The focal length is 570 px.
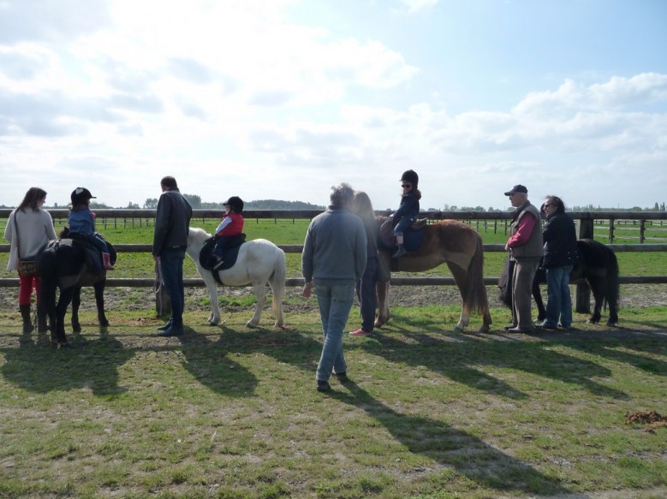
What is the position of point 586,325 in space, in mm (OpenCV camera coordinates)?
(3949, 1192, 8868)

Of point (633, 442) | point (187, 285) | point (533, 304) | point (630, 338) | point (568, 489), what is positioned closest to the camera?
point (568, 489)

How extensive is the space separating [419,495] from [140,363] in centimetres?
414

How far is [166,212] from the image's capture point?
7.78 m

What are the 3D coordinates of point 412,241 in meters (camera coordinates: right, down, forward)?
(1.13, -0.11, 8.13)

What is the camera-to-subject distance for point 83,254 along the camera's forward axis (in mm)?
7532

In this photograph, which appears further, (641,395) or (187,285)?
(187,285)

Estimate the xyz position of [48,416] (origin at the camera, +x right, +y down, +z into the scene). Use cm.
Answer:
(-239, 140, 477)

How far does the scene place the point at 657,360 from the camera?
6.79 metres

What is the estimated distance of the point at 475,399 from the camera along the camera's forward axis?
5.30 m

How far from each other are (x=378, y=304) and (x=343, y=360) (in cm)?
279

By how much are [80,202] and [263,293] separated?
284 cm

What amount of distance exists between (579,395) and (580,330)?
131 inches

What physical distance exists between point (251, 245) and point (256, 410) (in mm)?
3851

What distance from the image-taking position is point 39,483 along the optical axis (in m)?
3.52

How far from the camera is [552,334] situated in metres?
8.22

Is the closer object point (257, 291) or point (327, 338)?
point (327, 338)

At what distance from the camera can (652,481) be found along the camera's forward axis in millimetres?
3629

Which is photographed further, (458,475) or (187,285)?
(187,285)

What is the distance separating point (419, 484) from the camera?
354 centimetres

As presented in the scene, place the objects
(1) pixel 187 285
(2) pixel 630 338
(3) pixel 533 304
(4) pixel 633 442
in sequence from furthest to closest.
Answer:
(3) pixel 533 304 → (1) pixel 187 285 → (2) pixel 630 338 → (4) pixel 633 442

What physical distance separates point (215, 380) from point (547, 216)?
5490 millimetres

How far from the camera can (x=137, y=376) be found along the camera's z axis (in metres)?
6.02
